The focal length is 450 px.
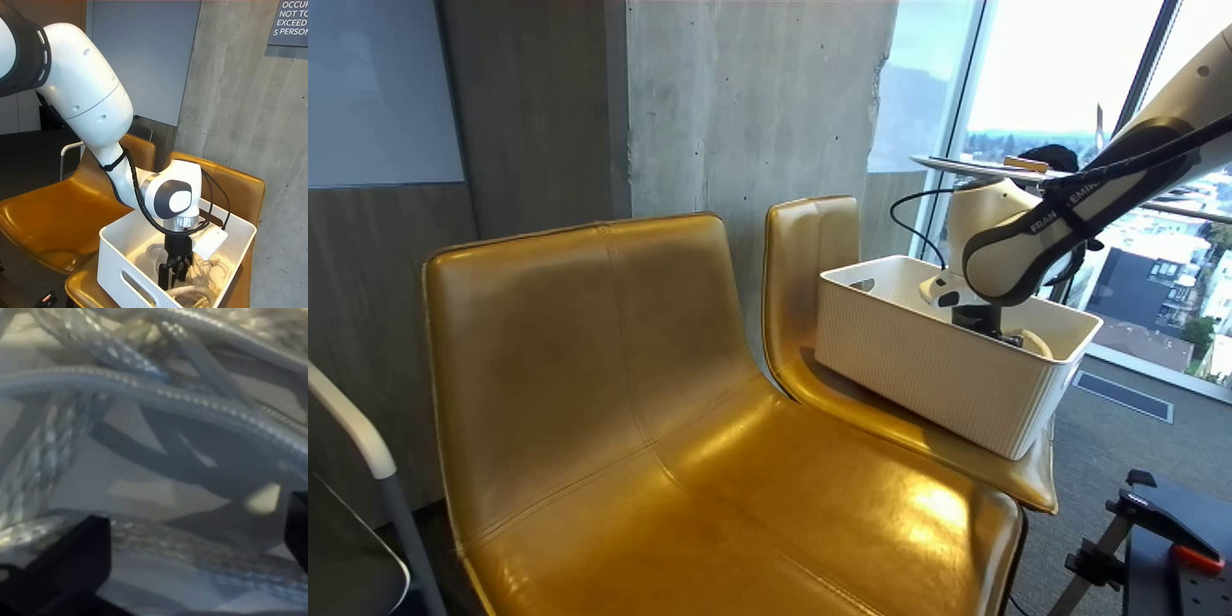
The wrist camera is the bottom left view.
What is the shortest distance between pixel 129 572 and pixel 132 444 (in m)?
0.051

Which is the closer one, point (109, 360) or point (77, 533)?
point (77, 533)

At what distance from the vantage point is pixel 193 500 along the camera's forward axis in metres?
0.186

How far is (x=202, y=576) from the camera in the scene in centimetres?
17.2

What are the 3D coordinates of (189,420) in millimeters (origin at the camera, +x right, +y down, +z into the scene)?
(14, -17, 183)

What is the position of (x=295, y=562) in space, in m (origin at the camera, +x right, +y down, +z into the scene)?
(0.052, 0.037, 0.171)

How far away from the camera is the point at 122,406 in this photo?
0.581ft

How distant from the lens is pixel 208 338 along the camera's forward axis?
174 mm

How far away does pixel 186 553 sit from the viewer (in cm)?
16.8

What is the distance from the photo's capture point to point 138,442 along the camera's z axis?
0.591 ft

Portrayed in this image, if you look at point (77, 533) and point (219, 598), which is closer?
point (77, 533)

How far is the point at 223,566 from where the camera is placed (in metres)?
0.169

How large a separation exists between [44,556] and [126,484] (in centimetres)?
6.5

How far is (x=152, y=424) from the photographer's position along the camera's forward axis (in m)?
0.181

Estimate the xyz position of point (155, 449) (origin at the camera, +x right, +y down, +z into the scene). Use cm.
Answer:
(0.0, -0.5, 18.2)

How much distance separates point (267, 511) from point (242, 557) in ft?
0.094

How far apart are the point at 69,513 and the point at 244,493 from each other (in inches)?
2.87

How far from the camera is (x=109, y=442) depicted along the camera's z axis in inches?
7.00

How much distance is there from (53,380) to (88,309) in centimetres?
3.5
